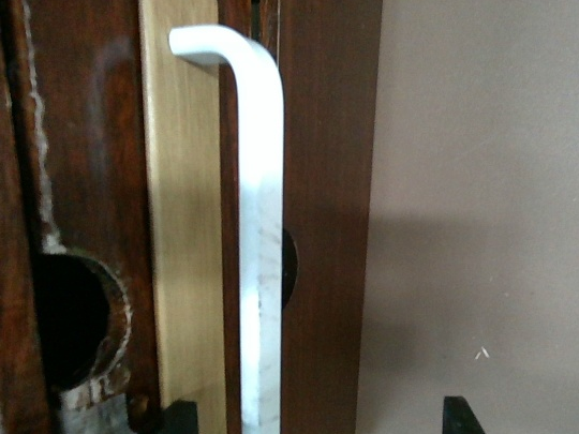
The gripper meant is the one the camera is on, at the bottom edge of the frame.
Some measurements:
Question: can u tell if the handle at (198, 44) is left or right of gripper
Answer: Left.

